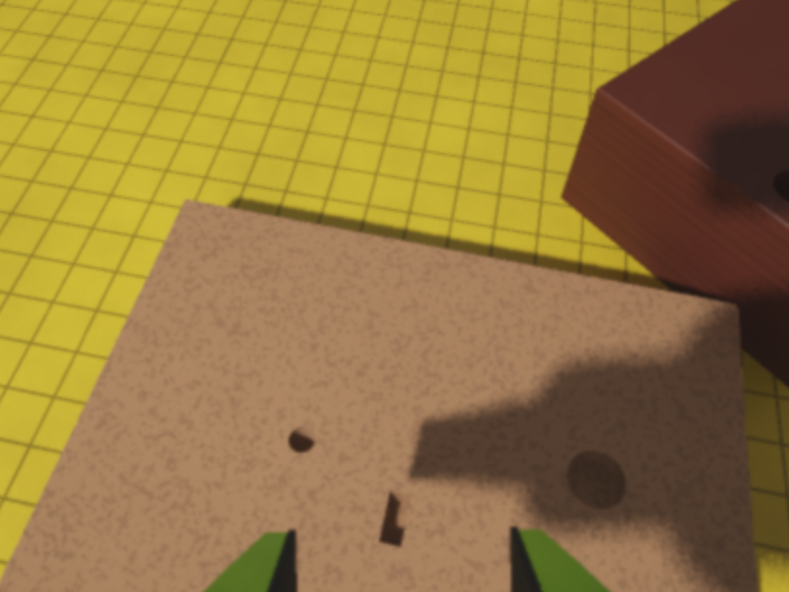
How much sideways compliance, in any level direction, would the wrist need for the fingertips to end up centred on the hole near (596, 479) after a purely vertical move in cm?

6 centimeters

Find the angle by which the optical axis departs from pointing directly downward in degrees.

32°

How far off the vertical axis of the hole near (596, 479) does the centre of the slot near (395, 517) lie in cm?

5 centimeters

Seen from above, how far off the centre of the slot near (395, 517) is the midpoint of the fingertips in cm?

2 centimeters

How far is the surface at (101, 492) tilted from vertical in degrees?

90°

